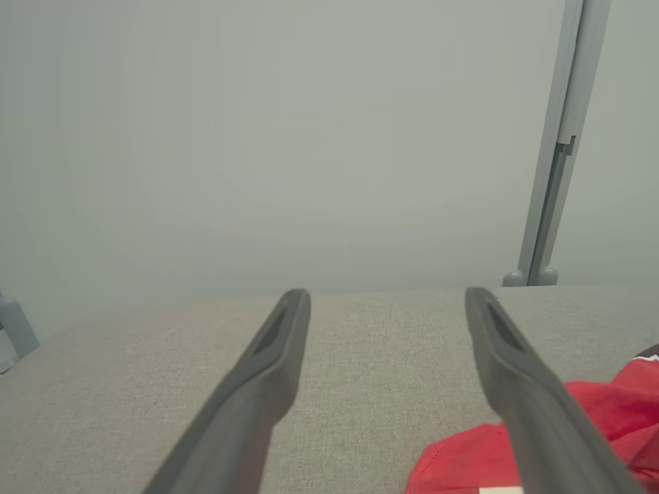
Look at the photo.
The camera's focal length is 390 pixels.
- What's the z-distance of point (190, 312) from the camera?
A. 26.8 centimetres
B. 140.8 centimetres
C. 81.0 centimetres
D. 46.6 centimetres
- D. 46.6 centimetres
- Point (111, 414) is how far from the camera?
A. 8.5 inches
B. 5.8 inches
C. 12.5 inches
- C. 12.5 inches
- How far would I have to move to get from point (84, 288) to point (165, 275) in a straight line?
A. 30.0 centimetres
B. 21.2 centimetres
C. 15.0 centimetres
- C. 15.0 centimetres
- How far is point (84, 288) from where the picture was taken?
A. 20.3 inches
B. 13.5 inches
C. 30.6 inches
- C. 30.6 inches
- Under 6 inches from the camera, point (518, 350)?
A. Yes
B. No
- A. Yes
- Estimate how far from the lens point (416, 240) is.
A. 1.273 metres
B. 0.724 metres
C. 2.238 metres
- B. 0.724 metres
